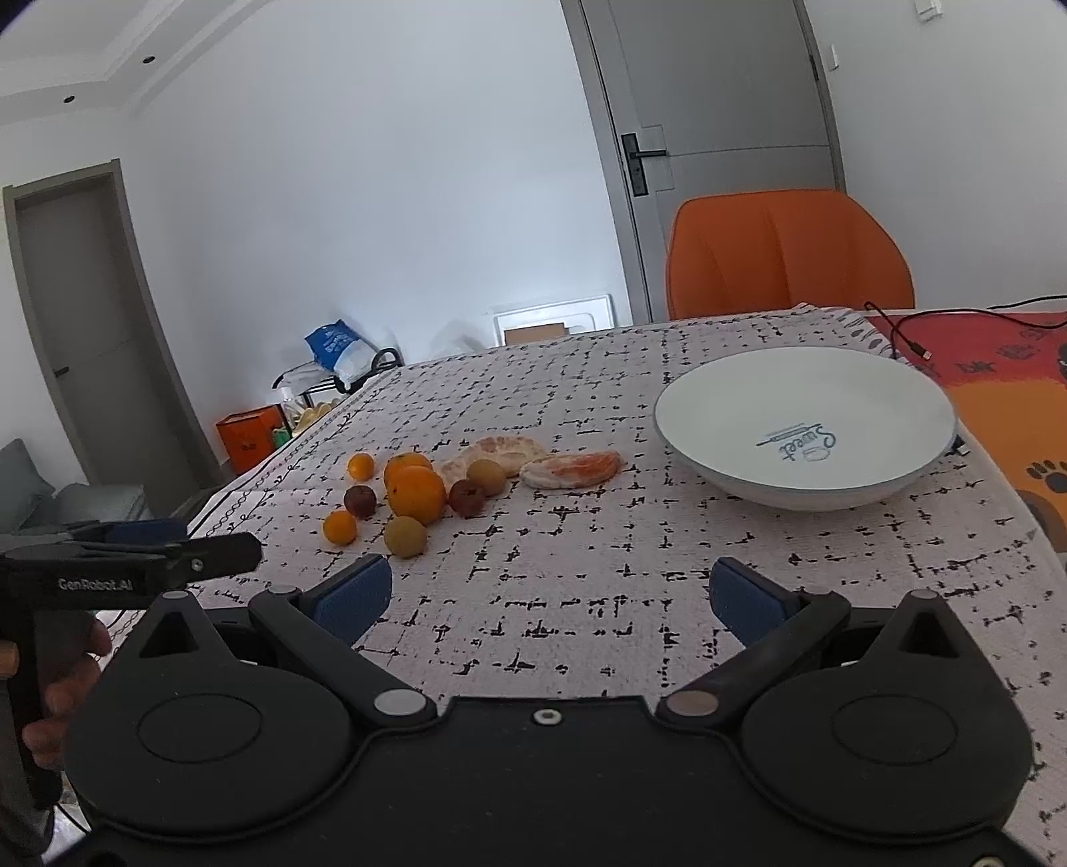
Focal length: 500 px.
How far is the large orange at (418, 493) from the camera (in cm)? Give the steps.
True size ≈ 4.0 cm
Opposite edges: (390, 483), (445, 504)
Apparent size = √((445 - 390)² + (504 - 483)²) = 59 px
Depth = focal length × true size / apparent size = 500 × 4.0 / 59 = 33.9 cm
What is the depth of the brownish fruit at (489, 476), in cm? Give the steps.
True size ≈ 2.9 cm
Opposite edges: (473, 462), (504, 490)
Apparent size = √((504 - 473)² + (490 - 462)²) = 42 px
Depth = focal length × true size / apparent size = 500 × 2.9 / 42 = 34.5 cm
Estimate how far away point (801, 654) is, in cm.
6.5
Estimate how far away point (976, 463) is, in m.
0.234
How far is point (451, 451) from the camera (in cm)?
42.4
